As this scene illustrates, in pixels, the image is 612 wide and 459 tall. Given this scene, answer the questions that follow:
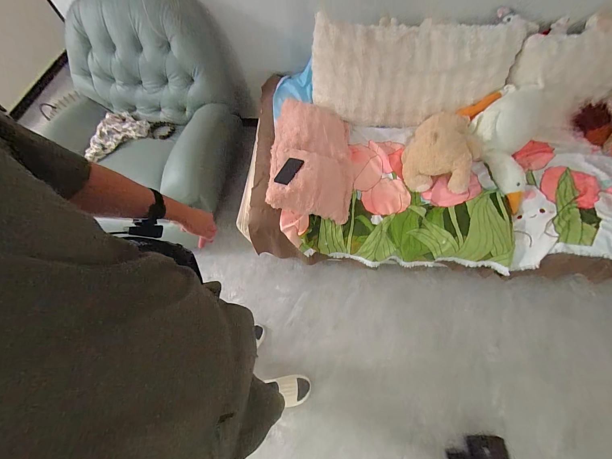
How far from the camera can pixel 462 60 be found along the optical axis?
4.322ft

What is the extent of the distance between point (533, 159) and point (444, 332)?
1.027 meters

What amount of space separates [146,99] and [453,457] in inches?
97.25

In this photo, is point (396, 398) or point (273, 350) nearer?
point (396, 398)

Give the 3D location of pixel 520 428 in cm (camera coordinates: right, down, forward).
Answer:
(98.9, 91.9, 124.6)

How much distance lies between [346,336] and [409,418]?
46.0 cm

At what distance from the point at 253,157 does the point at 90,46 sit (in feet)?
4.116

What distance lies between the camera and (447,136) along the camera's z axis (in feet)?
4.149

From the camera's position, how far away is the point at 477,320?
4.559 feet

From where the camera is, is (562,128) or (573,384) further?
(562,128)

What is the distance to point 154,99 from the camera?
65.00 inches

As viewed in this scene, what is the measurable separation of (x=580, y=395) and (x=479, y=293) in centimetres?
55.1

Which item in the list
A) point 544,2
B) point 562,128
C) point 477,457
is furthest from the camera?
point 562,128

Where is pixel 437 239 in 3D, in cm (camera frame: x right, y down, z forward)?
(62.4, 4.6, 127.7)

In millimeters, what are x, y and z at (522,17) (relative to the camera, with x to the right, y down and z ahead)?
(1058, -1034, 1317)

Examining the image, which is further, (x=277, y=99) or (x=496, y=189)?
(x=277, y=99)

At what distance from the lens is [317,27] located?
1.306m

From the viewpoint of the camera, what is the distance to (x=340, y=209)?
1.295m

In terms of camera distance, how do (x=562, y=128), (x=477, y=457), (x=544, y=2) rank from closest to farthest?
(x=477, y=457) → (x=544, y=2) → (x=562, y=128)

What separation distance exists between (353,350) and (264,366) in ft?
1.546

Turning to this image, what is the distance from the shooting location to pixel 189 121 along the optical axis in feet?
5.684

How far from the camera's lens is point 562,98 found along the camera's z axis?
1.416m

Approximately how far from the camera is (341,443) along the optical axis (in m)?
1.233
